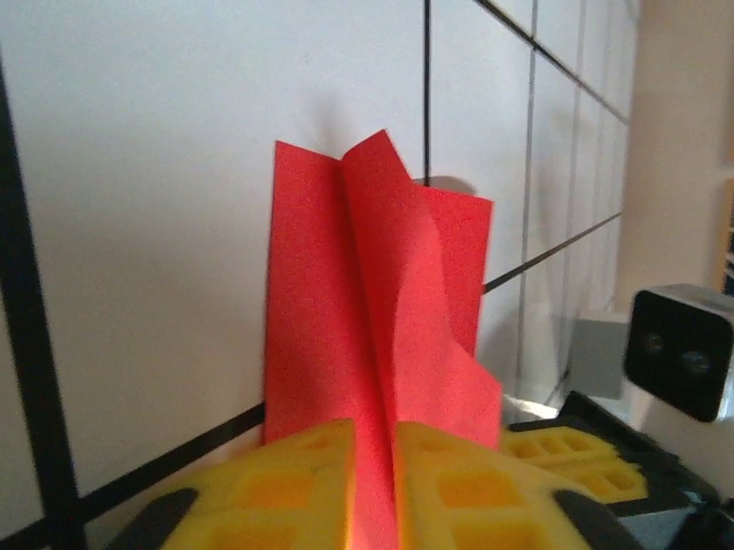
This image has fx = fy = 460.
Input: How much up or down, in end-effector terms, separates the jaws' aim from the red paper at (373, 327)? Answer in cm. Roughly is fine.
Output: Up 2 centimeters.
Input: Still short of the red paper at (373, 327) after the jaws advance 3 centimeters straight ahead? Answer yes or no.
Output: No.
